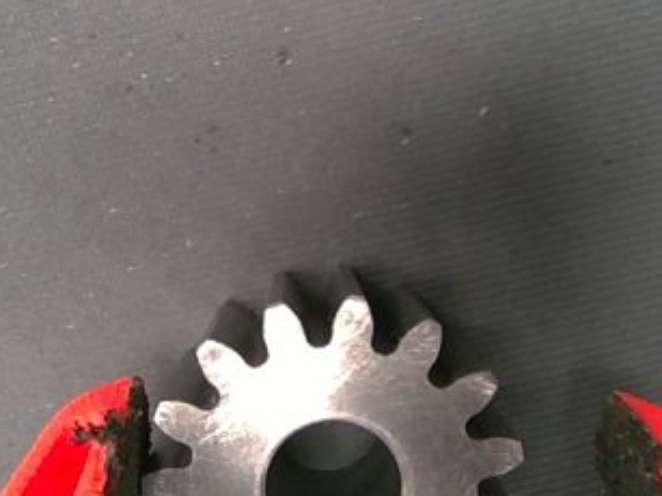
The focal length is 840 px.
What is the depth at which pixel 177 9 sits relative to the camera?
10.6 cm

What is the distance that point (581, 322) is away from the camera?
0.367ft

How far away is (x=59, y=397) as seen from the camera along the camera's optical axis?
0.360 ft

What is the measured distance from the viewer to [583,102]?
10.9 cm

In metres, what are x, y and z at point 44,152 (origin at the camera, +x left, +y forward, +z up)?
(0.037, 0.107, 0.012)

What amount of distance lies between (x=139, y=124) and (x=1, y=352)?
0.035 metres

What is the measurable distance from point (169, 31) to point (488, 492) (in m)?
0.070

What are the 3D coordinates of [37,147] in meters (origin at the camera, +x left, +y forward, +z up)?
(0.038, 0.107, 0.013)

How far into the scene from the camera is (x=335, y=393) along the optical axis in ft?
0.313

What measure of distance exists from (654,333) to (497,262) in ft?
0.076

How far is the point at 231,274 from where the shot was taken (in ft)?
0.358

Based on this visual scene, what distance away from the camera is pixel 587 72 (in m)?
0.109

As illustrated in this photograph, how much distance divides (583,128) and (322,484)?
5.7cm

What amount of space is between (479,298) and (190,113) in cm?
4.5

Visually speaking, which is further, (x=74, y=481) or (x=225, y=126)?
(x=225, y=126)

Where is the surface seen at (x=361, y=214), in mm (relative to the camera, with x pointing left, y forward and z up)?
(-4, 109, 4)

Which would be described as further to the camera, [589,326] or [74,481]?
[589,326]

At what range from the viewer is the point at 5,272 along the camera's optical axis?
108mm

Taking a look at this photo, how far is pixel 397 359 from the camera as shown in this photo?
96mm

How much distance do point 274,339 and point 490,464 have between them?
0.029 metres
